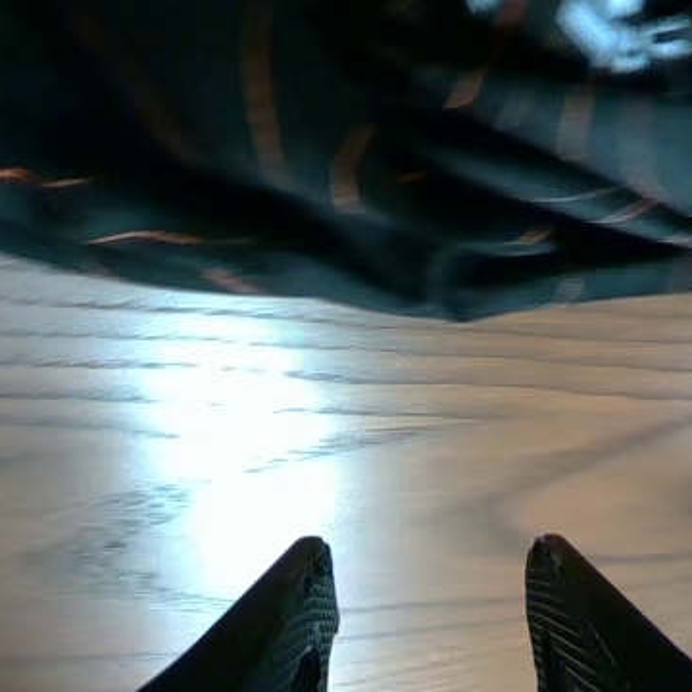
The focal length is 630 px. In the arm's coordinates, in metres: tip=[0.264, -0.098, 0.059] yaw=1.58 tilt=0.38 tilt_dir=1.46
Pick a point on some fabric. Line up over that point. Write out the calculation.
Fabric: at (402, 156)
Spot straight below the gripper: (320, 352)
Gap right in the picture: about 0.021 m
Gap up in the picture: about 0.047 m
Picture right, in the arm's axes = (cos(yaw), sin(yaw)) = (cos(1.58), sin(1.58)) = (-0.009, 1.000)
Picture up, in the arm's axes = (-sin(yaw), cos(yaw)) = (-1.000, -0.009)
Move = gap right * picture right + gap up * picture up = 0.021 * (-0.009, 1.000) + 0.047 * (-1.000, -0.009) = (-0.047, 0.021) m
New position = tip + move = (0.264, -0.098) + (-0.047, 0.021) = (0.217, -0.077) m
Length of the move = sqrt((-0.047)^2 + 0.021^2) = 0.051 m
Already lined up (within 0.02 m)? 0.051 >= 0.02, so no
